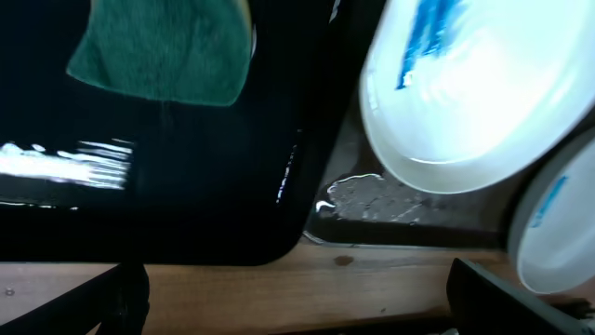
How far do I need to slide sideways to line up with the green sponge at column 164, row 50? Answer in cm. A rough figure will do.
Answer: Estimate: 5 cm to the left.
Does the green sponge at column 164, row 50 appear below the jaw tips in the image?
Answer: No.
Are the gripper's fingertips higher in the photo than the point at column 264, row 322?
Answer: Yes.
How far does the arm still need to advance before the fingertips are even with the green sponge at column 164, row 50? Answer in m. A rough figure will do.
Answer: 0.05 m.
